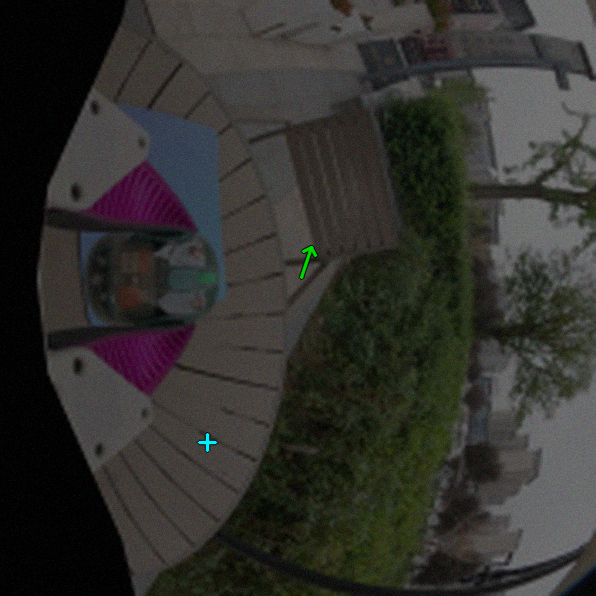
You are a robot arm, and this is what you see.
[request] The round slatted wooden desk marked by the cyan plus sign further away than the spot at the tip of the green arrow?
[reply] no
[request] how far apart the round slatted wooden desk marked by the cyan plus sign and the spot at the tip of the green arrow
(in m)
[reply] 1.888 m
